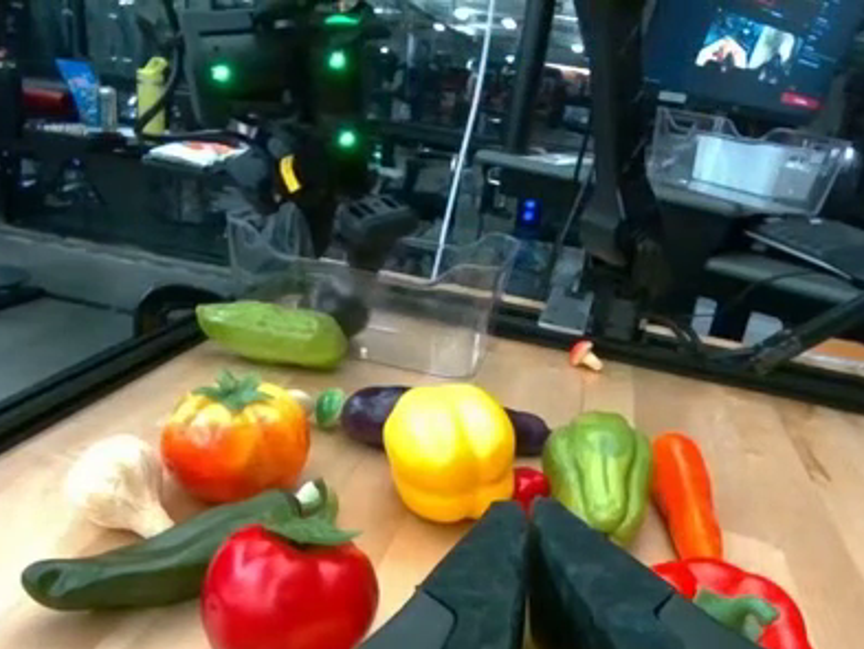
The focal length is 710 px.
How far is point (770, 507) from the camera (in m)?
0.51
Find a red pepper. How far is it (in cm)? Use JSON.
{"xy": [741, 597], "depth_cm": 27.3}
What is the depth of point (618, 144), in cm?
66.3
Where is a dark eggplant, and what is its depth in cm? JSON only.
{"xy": [370, 405], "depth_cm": 48.9}
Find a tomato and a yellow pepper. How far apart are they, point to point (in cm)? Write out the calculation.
Tomato: pixel (238, 425), depth ≈ 38.9 cm
Yellow pepper: pixel (447, 432), depth ≈ 40.7 cm
Gap in the image plane ≈ 11.4 cm
Depth gap = 40.7 − 38.9 = 1.8 cm
Distance = √(gap in the image plane² + depth gap²) = √(11.4² + 1.8²) = 11.5 cm
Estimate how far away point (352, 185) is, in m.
0.57
